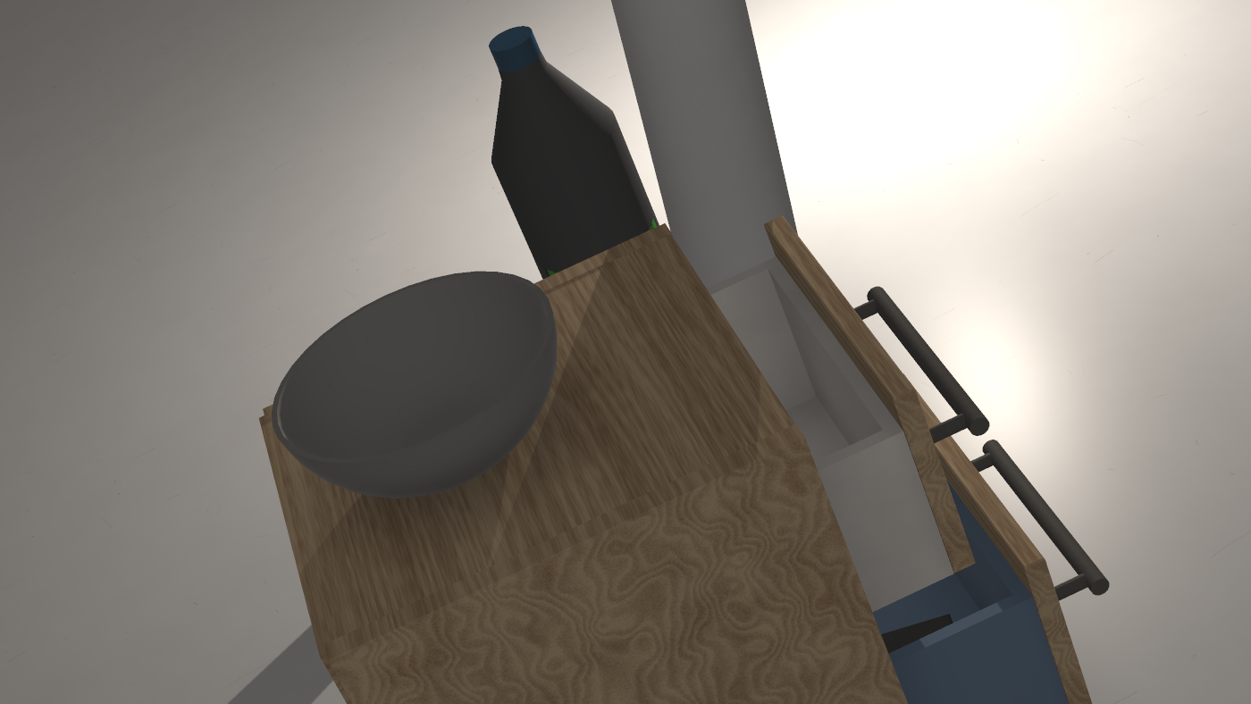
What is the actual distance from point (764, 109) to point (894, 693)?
362mm

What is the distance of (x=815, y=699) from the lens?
3.856ft

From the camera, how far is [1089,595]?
1357 mm

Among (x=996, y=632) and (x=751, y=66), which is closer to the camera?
(x=996, y=632)

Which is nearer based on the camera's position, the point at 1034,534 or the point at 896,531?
the point at 896,531

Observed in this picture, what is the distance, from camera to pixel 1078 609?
1.350m

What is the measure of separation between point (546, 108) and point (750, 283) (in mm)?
260

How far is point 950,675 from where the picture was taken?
1.221m

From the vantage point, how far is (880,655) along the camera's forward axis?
46.17 inches

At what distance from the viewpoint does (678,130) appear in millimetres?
1336

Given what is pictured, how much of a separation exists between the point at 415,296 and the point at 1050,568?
1.411 feet

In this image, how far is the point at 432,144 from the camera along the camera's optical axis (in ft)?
6.982

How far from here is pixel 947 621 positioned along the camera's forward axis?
51.67 inches

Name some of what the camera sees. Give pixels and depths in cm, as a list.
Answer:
- bowl (421, 385): 122.9 cm

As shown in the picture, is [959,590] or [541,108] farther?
[541,108]

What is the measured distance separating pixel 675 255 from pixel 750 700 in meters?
0.254

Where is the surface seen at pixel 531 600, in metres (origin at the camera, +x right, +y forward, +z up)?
(-0.045, 1.100, -0.118)

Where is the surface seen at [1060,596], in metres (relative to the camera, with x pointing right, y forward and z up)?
(0.236, 1.255, -0.133)
